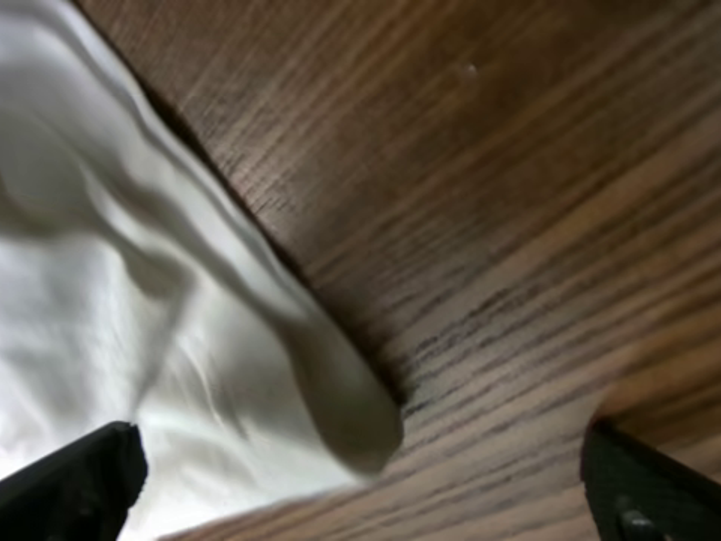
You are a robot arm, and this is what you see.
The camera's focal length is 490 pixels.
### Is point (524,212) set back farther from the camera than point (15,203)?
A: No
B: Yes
A

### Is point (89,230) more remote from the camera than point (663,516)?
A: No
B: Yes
B

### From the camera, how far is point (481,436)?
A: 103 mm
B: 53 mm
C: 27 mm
A

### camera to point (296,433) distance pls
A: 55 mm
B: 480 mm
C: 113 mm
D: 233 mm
C

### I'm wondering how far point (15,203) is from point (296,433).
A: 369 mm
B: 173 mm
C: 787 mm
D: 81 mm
D

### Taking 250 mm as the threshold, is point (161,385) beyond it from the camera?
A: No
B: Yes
A

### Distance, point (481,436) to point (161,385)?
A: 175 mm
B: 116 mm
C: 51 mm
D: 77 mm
D

